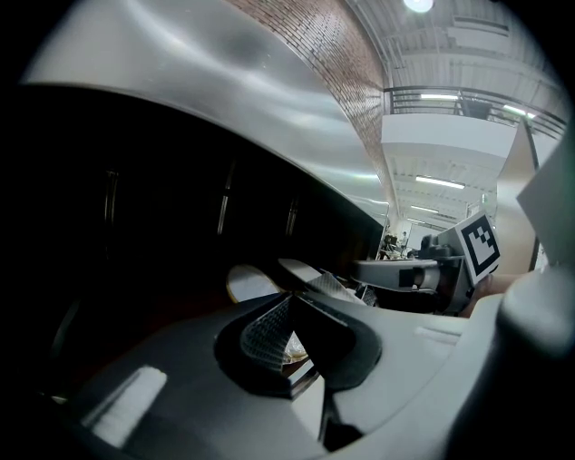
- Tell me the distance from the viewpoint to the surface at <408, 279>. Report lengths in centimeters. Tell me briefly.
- From the viewpoint of this photo, the surface at <408, 279> is 10.9 cm away.
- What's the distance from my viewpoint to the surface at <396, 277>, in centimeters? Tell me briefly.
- In this image, the depth of the surface at <396, 277> is roughly 11.6 cm.
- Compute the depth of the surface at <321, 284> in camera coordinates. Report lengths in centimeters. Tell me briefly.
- Along the camera's viewing axis, the surface at <321, 284> is 35.3 cm out.
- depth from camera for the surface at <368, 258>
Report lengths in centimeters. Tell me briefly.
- The distance from the camera to the surface at <368, 258> is 44.6 cm.
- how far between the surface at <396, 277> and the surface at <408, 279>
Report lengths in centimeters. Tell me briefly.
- As the crow flies, the surface at <396, 277> to the surface at <408, 279> is 1.3 cm.
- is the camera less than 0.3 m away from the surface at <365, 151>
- yes
